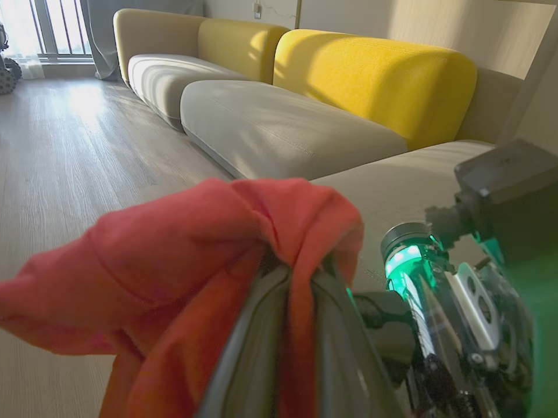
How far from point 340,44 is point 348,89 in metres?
0.238

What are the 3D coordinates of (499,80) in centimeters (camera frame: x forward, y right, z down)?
(105.1, 89.9, -52.5)

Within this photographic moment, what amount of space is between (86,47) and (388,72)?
11.285ft

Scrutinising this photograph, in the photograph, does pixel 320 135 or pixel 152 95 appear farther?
pixel 152 95

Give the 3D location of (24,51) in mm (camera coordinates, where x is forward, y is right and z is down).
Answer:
(2831, -2493, -1538)

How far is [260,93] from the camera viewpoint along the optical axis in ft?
4.452

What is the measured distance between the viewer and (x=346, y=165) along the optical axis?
3.016ft

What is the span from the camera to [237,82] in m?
1.560

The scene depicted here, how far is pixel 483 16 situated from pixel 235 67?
161.7cm

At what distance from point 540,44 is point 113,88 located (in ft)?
10.276

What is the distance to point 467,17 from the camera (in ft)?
3.534

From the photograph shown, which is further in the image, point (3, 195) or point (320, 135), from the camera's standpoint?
point (3, 195)

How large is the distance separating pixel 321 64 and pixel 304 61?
151 mm

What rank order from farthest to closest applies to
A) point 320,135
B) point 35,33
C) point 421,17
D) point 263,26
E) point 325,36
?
1. point 35,33
2. point 263,26
3. point 325,36
4. point 421,17
5. point 320,135

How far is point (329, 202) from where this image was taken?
9.5 centimetres

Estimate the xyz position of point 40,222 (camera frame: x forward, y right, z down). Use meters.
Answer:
(1.015, -0.806, 0.044)

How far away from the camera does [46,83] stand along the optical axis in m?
2.709

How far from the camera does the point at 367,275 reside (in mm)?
440

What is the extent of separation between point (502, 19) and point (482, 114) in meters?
0.365

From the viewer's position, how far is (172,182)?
51.07 inches

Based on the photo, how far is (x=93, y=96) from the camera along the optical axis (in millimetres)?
2453

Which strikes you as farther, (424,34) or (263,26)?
(263,26)

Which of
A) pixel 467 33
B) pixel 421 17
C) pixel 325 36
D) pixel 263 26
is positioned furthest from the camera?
pixel 263 26
